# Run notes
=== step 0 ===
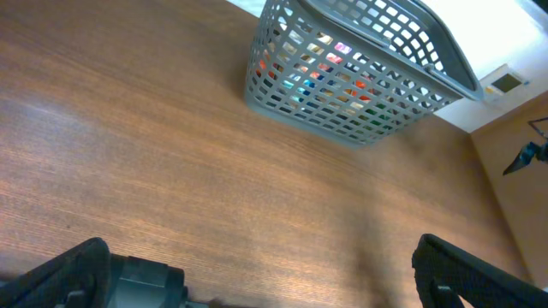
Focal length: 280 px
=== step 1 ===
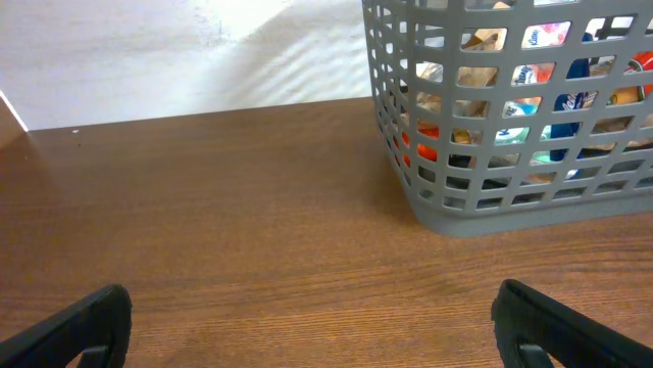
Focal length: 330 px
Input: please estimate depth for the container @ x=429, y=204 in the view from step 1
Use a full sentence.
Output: Relative to the camera, the container @ x=429, y=204 in the view from step 1 sits at a depth of 31.0 centimeters.
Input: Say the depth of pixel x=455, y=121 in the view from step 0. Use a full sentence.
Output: The depth of pixel x=455, y=121 in the view from step 0 is 106.5 centimeters.
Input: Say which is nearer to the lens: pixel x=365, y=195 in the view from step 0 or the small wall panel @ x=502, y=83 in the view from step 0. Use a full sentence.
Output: The nearer to the camera, of pixel x=365, y=195 in the view from step 0 and the small wall panel @ x=502, y=83 in the view from step 0, is pixel x=365, y=195 in the view from step 0.
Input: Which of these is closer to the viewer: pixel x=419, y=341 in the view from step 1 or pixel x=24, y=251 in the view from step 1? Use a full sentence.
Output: Checking pixel x=419, y=341 in the view from step 1 against pixel x=24, y=251 in the view from step 1, the one with less depth is pixel x=419, y=341 in the view from step 1.
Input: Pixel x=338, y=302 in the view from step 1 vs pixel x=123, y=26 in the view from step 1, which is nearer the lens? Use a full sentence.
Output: Between pixel x=338, y=302 in the view from step 1 and pixel x=123, y=26 in the view from step 1, the one closer to the camera is pixel x=338, y=302 in the view from step 1.
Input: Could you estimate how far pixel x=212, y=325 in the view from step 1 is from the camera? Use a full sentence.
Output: In camera coordinates, pixel x=212, y=325 in the view from step 1 has a depth of 26.9 centimeters.
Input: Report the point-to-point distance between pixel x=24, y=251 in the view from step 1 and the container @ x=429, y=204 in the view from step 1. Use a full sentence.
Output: The distance from pixel x=24, y=251 in the view from step 1 to the container @ x=429, y=204 in the view from step 1 is 43.3 centimeters.
